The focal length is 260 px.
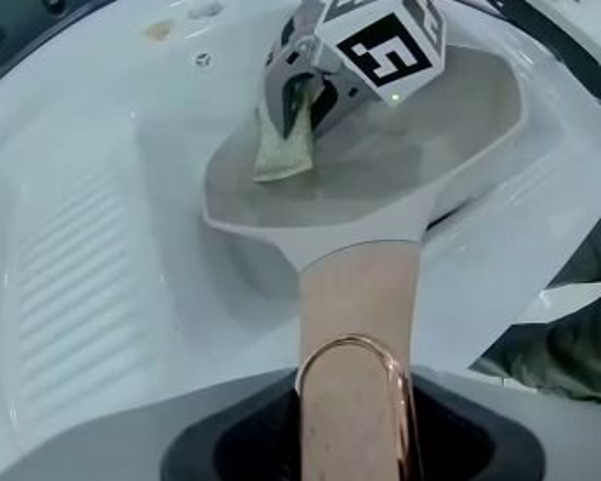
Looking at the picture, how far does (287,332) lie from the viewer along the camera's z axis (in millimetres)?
154

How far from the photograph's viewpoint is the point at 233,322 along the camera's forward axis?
163mm

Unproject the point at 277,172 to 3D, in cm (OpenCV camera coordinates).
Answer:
(-2.6, -7.3, 28.1)

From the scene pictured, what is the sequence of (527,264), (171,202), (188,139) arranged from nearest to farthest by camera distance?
(527,264) < (171,202) < (188,139)

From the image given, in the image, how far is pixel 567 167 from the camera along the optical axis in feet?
0.50

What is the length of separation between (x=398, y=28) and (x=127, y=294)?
0.26 metres

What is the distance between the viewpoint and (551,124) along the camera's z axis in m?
0.17

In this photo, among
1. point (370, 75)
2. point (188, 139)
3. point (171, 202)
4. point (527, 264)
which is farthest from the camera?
point (188, 139)

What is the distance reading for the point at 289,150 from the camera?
0.28m

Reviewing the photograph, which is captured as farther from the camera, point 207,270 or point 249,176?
point 249,176

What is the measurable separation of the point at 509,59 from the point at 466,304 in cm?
28.0

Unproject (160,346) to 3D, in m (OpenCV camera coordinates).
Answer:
(-0.091, 0.067, 0.157)

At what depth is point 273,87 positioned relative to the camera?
0.23 m

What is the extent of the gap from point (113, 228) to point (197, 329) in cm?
11.9

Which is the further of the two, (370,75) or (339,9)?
(370,75)

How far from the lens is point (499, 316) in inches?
4.89

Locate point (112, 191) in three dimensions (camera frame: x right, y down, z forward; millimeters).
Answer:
(-174, -44, 222)

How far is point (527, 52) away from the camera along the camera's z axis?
0.629ft

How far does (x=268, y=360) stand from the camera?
0.15 m

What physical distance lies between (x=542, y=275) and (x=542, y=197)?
0.218ft

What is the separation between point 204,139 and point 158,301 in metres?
0.20

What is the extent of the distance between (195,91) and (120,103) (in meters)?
0.08
